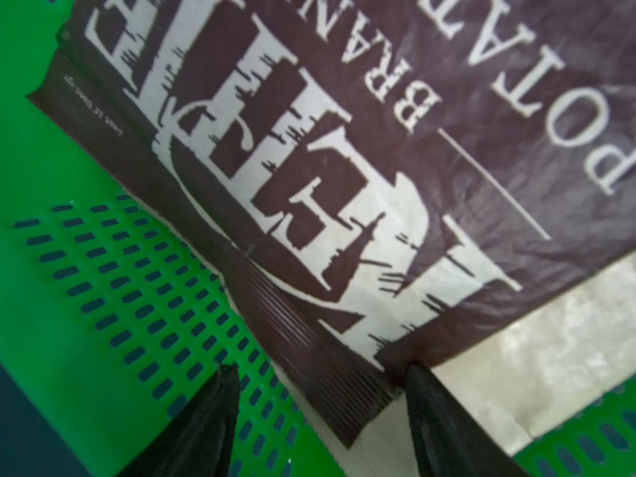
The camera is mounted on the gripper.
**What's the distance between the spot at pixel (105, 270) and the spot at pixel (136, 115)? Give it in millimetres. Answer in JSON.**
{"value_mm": 53}

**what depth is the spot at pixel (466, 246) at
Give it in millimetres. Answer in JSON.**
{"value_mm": 64}

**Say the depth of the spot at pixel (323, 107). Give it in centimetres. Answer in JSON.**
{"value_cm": 6.8}

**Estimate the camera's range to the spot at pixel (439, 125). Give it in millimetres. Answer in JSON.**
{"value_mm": 61}

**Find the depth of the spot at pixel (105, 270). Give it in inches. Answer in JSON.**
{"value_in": 3.9}

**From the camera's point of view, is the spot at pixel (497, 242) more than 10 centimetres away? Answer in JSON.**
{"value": false}

